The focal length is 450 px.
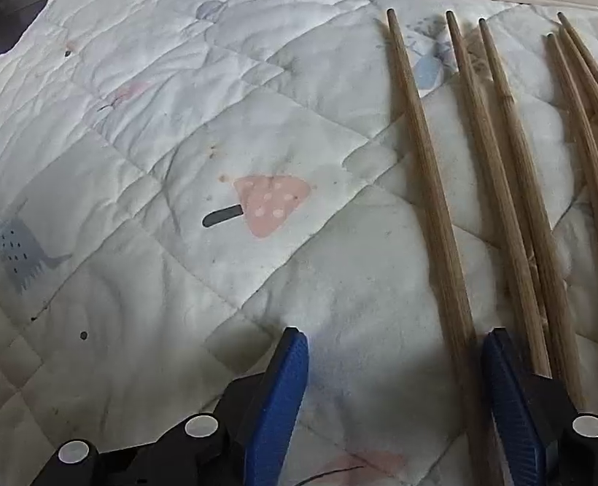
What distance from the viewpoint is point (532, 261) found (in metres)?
0.129

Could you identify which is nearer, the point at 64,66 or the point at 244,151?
the point at 244,151

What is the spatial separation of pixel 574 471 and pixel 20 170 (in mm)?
247

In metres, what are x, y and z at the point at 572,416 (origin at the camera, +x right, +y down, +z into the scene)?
(0.052, 0.036, 0.072)

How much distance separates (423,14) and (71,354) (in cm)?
22.8

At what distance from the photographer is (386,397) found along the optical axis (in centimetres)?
11.5

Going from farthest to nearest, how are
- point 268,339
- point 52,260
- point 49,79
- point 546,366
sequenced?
1. point 49,79
2. point 52,260
3. point 268,339
4. point 546,366

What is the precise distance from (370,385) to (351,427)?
0.013 meters

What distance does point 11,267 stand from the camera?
162mm

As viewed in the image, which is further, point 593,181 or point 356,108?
point 356,108

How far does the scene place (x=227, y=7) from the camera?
246 mm

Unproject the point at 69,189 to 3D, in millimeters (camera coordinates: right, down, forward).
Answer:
(-103, -22, 180)

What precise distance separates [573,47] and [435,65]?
75mm

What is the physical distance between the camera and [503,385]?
95mm

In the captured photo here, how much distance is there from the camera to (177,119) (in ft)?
0.625

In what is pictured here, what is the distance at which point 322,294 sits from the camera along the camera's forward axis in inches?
5.32

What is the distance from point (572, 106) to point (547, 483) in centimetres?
15.7

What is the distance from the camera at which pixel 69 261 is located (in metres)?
0.158

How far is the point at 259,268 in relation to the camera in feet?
0.470

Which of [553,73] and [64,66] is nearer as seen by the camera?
[553,73]

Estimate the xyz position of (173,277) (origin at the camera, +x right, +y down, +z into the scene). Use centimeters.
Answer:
(-4.2, 1.1, 14.7)

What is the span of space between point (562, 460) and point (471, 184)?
10.4cm

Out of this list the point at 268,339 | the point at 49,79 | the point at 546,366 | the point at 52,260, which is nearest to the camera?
the point at 546,366
